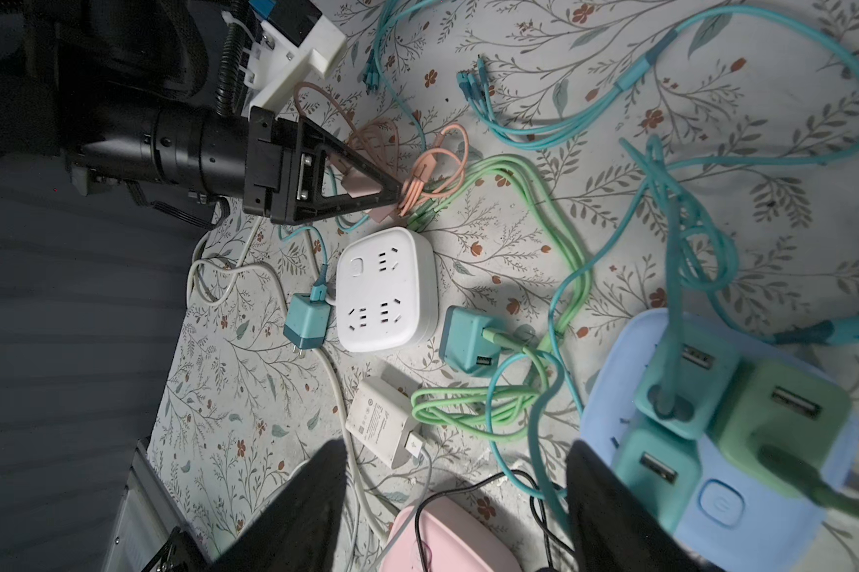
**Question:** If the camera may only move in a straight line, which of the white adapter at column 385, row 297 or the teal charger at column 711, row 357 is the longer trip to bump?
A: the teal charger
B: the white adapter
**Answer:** B

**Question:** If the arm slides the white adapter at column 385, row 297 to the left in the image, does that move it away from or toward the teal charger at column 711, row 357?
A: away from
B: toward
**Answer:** A

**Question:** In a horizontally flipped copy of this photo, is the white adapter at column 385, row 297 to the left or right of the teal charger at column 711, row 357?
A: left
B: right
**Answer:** B

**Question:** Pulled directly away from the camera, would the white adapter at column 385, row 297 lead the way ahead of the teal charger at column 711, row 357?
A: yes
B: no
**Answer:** A

